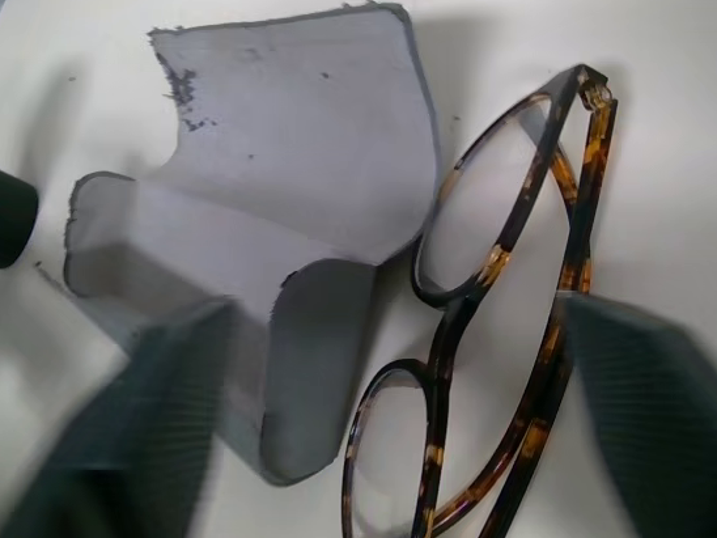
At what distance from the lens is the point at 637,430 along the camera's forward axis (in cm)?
7.6

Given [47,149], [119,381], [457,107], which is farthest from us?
[47,149]

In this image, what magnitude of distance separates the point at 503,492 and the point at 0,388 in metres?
0.330

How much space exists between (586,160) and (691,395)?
7.1 centimetres

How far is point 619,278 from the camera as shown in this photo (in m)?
0.114

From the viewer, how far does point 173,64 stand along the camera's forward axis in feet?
0.759

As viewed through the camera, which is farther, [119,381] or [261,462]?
[261,462]

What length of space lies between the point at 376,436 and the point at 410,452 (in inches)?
0.46

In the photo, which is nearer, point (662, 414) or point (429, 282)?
point (662, 414)

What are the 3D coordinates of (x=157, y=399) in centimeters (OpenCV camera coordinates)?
(-2.5, 1.7, 6.4)

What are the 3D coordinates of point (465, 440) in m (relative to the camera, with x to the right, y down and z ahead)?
(0.026, 0.041, 0.124)

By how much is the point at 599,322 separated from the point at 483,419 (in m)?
0.047

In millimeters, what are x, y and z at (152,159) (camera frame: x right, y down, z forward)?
(-111, -59, 275)

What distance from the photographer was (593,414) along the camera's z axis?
0.088 metres

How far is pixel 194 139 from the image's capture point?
0.770 feet

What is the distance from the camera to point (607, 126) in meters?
0.122

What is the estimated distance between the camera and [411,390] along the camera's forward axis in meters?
0.139

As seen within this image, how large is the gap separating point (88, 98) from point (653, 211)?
1.225 ft

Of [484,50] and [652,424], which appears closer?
[652,424]

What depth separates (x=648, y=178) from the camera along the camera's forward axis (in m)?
0.117

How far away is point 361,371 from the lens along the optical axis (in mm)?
151

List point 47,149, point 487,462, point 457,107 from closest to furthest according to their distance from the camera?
1. point 487,462
2. point 457,107
3. point 47,149

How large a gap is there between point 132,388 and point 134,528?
0.017m
